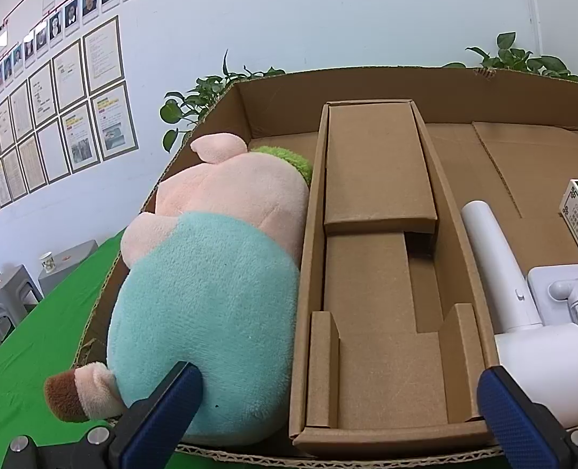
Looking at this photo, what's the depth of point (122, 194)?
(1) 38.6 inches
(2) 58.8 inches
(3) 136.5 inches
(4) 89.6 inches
(2) 58.8 inches
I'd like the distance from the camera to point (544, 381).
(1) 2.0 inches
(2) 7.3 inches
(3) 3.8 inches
(3) 3.8 inches
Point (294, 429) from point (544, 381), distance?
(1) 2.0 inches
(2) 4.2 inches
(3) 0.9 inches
(2) 4.2 inches
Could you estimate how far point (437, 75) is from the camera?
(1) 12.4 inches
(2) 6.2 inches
(1) 12.4 inches
